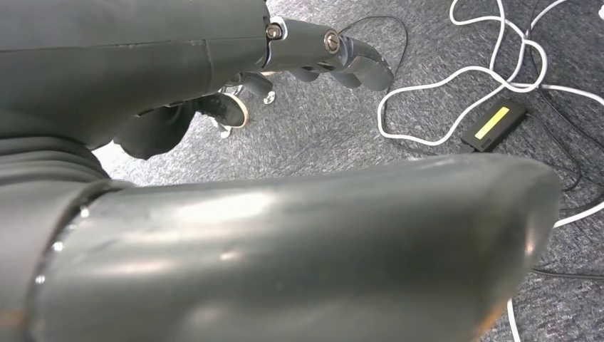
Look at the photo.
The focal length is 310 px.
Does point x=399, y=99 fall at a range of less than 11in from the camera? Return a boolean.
false
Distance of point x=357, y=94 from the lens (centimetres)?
74.0cm
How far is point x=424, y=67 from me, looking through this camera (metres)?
0.652m
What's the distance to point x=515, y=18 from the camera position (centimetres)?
57.3cm
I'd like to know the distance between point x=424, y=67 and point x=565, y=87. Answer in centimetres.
24.8cm
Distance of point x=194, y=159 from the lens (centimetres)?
102.7cm
